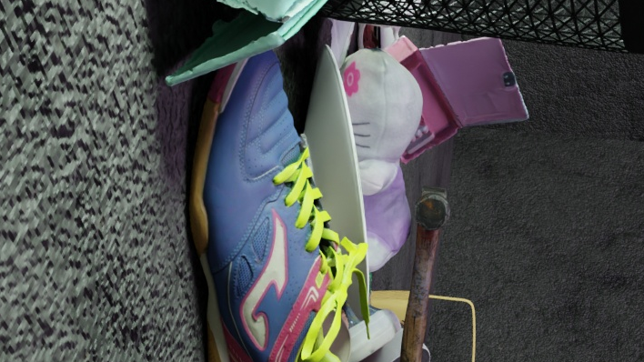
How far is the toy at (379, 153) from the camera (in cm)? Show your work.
Opposite edges: (363, 48), (392, 257)
Real size ~ 20.0 cm
Apparent size = sqrt((392 - 363)**2 + (257 - 48)**2) = 211 px
Focal length ~ 830 px
Distance from the camera = focal length * real size / apparent size = 830 * 20.0 / 211 = 78.7 cm
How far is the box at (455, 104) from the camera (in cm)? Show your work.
Opposite edges: (401, 156), (528, 114)
Real size ~ 15.1 cm
Apparent size = sqrt((528 - 401)**2 + (156 - 114)**2) = 134 px
Distance from the camera = focal length * real size / apparent size = 830 * 15.1 / 134 = 93.5 cm
